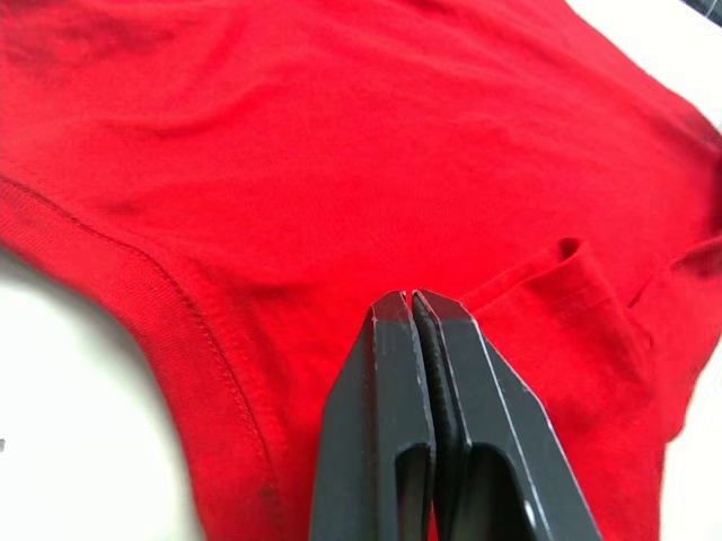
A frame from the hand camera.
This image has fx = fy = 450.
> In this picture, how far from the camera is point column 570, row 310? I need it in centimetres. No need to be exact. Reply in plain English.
Roughly 13 centimeters.
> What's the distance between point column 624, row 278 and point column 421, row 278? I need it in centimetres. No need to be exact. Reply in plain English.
8 centimeters or so.
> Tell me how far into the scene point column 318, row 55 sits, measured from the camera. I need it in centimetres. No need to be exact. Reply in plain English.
Its depth is about 18 centimeters.
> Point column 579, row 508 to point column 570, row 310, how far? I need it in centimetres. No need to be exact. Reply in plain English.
About 9 centimeters, straight-line.
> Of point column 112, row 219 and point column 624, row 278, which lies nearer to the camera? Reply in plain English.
Point column 112, row 219, I think.
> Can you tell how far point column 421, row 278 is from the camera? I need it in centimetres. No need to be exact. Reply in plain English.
It's 13 centimeters away.
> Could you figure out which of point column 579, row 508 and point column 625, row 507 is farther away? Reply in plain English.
Point column 625, row 507 is deeper.
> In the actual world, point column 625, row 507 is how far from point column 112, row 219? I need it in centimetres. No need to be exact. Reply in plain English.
It's about 14 centimeters.
